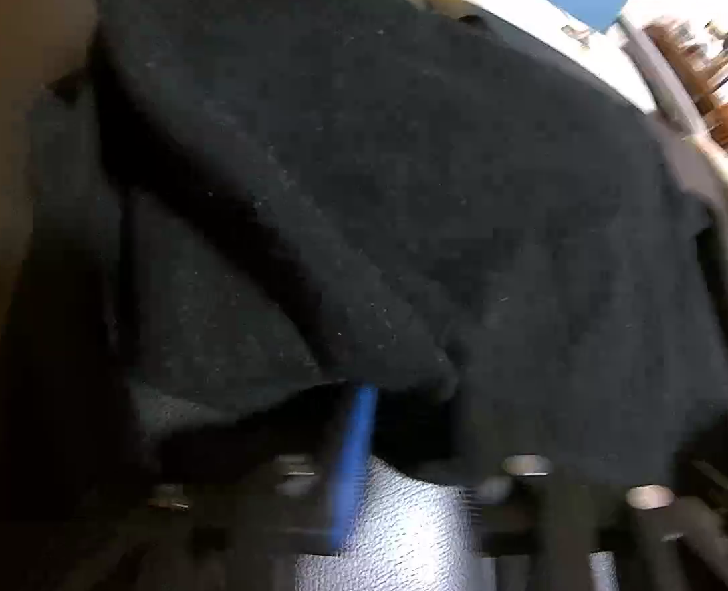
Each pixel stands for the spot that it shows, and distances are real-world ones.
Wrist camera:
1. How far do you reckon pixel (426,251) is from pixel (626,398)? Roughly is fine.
0.13 m
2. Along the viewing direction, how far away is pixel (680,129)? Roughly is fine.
0.59 m
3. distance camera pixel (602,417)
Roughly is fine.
0.16 m
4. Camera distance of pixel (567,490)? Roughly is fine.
0.06 m
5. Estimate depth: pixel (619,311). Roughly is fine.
0.19 m
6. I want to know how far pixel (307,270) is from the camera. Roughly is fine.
0.10 m
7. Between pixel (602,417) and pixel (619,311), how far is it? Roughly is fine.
0.06 m
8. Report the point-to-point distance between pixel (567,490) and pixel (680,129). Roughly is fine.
0.86 m
